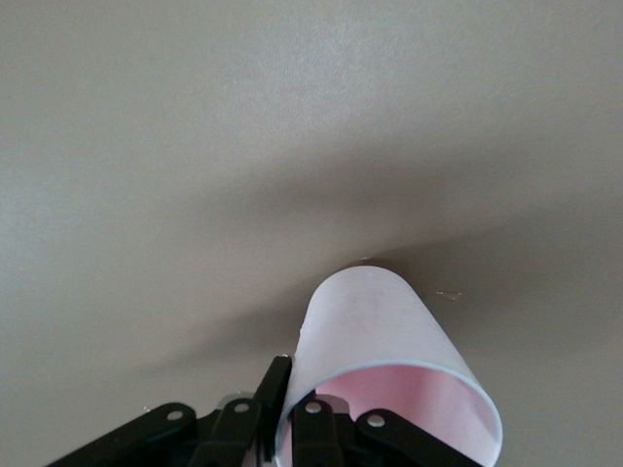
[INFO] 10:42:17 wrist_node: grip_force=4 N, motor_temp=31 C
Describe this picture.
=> A black gripper holds the rim of a pale, hollow, cup-like object tipped on a plain, shadowed surface.
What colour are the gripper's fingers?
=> The gripper's fingers are black.
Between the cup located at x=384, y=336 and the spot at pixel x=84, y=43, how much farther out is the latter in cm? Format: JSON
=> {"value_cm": 5}
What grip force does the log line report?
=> 4 N
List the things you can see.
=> A pale cup-like object, a black gripper with metal screws, and a plain grey surface.
